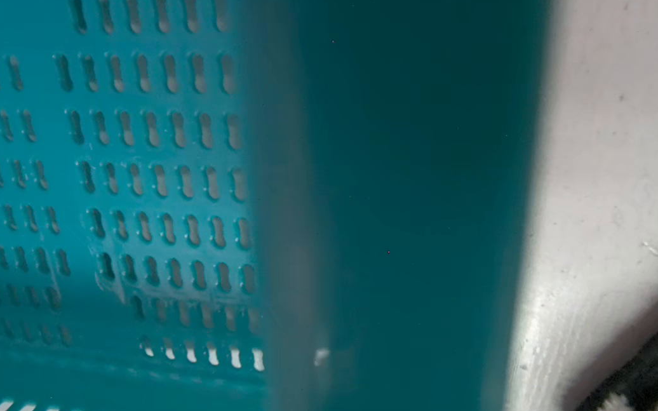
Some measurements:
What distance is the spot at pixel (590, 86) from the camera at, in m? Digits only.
0.120

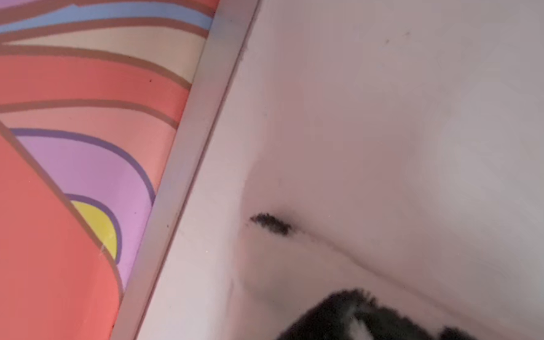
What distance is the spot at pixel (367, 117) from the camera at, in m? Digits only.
0.129

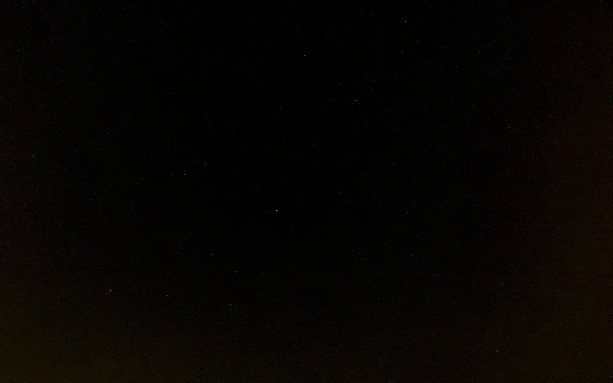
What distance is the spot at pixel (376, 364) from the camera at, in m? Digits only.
0.033

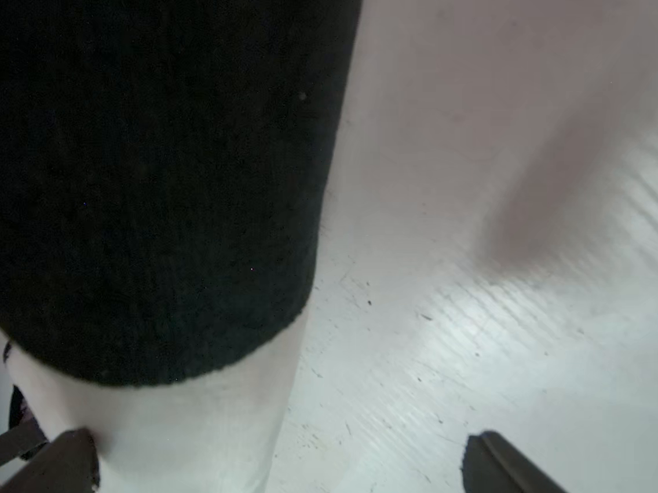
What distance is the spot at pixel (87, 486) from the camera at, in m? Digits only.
0.090

